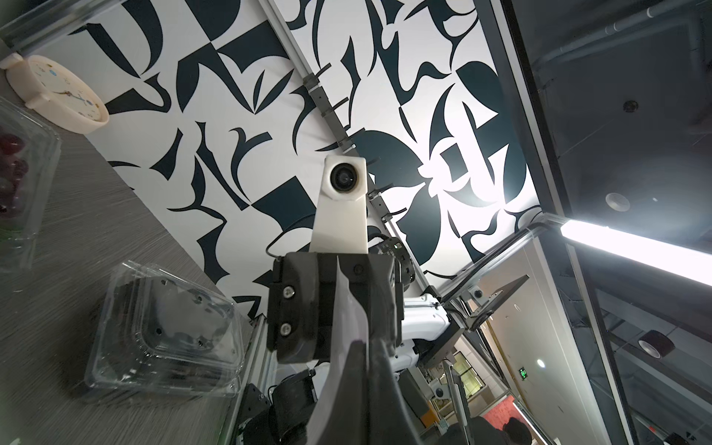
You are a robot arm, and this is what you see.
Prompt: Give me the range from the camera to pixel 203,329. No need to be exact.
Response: 37 centimetres

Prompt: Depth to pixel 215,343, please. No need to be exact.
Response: 38 centimetres

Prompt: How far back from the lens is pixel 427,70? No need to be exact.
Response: 68 centimetres

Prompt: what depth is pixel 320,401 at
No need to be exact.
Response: 7 centimetres

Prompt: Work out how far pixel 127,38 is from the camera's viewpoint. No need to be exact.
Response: 53 centimetres

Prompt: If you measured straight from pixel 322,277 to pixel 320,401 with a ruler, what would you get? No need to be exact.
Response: 10 centimetres

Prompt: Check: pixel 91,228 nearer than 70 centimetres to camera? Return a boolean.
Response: True

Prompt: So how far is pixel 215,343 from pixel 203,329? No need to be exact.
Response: 3 centimetres

